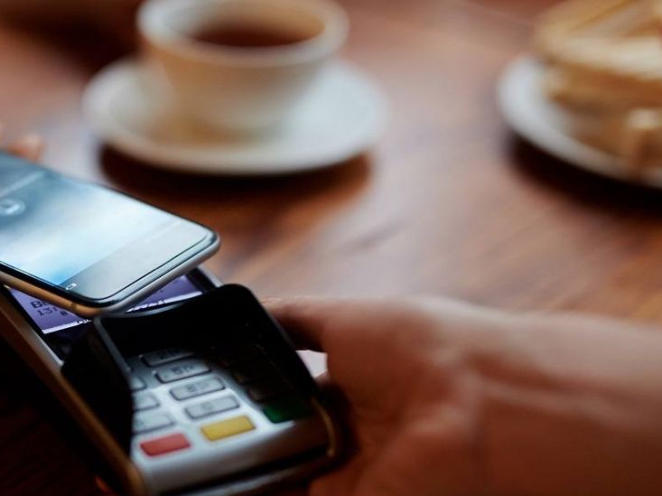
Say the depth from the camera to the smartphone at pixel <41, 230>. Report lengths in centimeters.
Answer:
The depth is 57.7 cm.
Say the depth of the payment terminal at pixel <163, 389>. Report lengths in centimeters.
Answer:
The depth is 52.7 cm.
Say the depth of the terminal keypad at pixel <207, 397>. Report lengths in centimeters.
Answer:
The depth is 52.4 cm.
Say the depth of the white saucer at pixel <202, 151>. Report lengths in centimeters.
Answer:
The depth is 76.2 cm.
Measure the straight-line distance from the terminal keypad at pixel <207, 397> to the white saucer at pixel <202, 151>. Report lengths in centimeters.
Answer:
Estimated: 26.0 cm.
